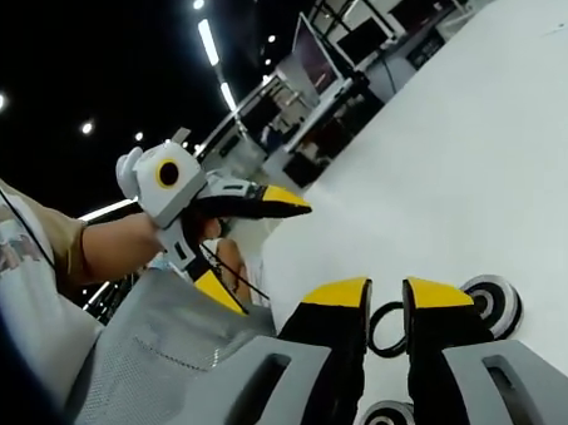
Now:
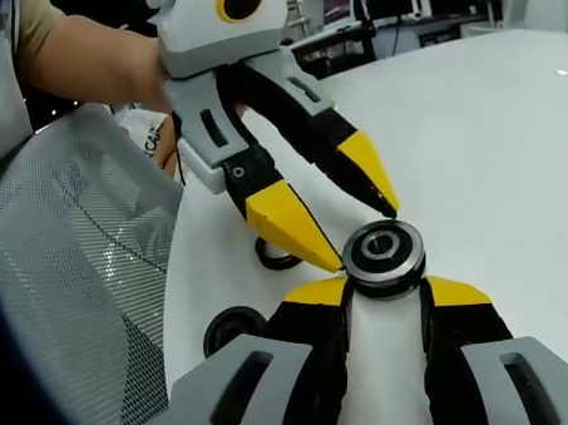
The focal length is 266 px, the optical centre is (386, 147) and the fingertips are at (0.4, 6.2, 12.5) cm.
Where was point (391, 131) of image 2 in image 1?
[416, 168]
